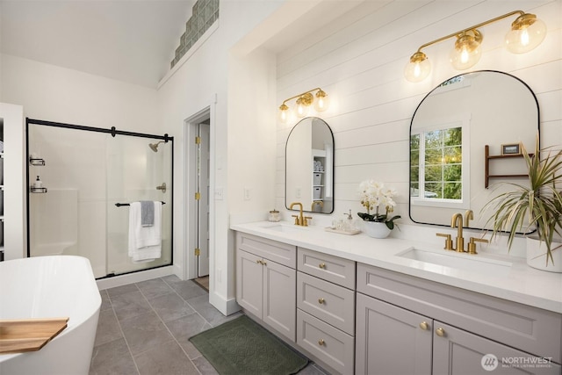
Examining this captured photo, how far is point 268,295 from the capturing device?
2066 mm

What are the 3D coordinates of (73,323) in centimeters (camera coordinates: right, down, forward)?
(-88, 58, 107)

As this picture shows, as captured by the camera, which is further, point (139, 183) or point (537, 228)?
point (139, 183)

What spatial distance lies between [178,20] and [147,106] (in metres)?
1.34

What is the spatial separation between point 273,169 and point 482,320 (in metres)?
2.15

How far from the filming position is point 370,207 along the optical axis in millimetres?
1825

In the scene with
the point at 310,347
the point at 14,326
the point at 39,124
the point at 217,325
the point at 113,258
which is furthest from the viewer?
the point at 113,258

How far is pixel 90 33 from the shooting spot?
10.5ft

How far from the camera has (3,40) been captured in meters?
2.91

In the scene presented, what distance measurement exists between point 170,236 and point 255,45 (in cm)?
271

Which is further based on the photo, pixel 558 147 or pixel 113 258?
pixel 113 258

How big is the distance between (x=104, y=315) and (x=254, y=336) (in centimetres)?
150

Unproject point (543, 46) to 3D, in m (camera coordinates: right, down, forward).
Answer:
(1.35, -0.73, 1.30)

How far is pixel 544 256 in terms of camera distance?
1.14 m

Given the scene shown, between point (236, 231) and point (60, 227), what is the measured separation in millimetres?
2341

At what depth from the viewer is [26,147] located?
2666 mm

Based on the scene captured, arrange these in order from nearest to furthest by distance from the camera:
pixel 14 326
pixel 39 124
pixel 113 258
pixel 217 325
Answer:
1. pixel 14 326
2. pixel 217 325
3. pixel 39 124
4. pixel 113 258

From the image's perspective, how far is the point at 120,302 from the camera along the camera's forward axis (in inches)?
106

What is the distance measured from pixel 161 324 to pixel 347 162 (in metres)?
2.19

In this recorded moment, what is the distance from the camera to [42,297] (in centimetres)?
182

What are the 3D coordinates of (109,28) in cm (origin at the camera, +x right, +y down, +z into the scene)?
(-219, -203, 321)

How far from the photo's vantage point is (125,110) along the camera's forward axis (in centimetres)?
378

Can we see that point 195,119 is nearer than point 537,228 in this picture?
No
